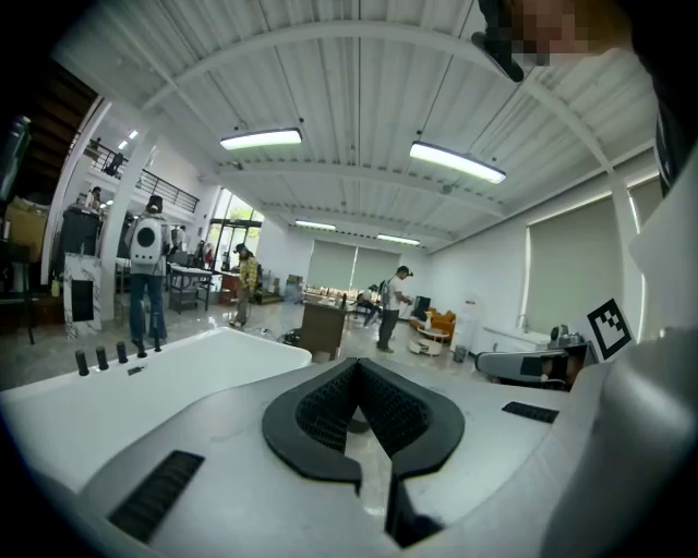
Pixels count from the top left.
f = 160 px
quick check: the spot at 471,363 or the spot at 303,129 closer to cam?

The spot at 303,129.

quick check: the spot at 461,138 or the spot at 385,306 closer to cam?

The spot at 461,138.

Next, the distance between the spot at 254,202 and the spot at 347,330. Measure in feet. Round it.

Around 14 feet.

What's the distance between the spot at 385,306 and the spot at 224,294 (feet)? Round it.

Around 12 feet.

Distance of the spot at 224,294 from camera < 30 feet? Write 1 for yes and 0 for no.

1

